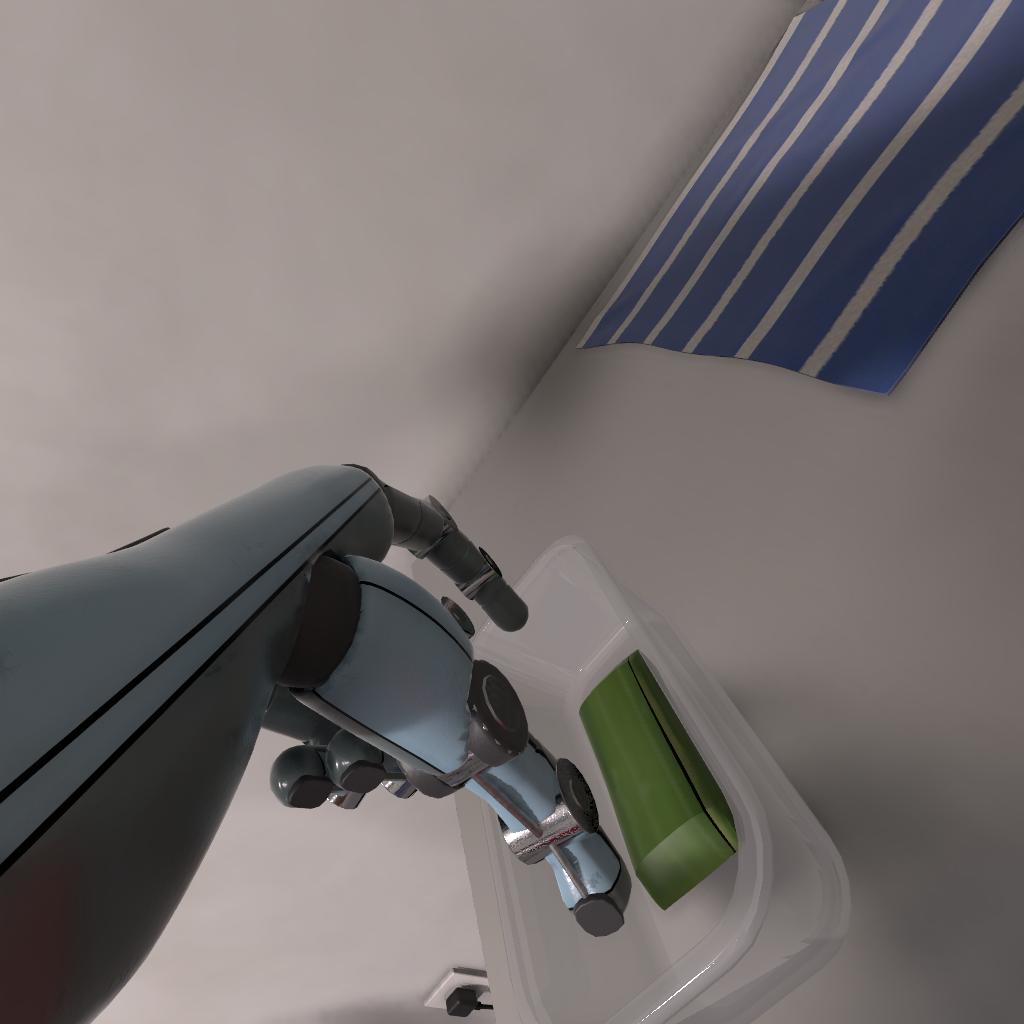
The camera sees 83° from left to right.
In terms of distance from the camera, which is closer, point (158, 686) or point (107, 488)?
point (158, 686)

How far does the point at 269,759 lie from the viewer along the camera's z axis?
0.66 m

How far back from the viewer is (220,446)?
1.684 ft

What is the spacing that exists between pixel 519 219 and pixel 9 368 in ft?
1.40

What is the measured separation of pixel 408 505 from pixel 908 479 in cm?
17.2

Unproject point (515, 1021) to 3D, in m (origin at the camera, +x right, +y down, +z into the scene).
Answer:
(0.001, 0.198, 0.225)

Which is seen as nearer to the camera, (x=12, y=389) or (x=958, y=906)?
(x=958, y=906)

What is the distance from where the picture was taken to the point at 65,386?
46.6 centimetres

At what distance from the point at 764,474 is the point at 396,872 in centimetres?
78.1

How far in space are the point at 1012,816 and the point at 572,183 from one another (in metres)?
0.51

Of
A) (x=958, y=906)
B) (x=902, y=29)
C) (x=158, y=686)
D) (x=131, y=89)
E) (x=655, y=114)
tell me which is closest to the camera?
(x=158, y=686)

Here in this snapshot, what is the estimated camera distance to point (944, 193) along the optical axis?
9.79 inches

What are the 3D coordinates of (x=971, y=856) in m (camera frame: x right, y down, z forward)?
(0.113, 0.085, 0.142)

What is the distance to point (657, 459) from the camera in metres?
0.33

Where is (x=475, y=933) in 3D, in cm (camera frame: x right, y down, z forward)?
(-5.6, 64.3, 88.1)

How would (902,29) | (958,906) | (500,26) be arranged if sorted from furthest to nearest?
(500,26)
(902,29)
(958,906)

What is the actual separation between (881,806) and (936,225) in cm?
23.2

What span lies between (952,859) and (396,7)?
56.9cm

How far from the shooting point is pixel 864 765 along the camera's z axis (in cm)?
17.0

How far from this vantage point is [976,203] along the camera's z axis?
233 millimetres

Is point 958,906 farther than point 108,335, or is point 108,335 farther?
point 108,335

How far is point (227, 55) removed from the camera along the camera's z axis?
410mm

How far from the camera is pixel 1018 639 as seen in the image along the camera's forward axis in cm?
15.5
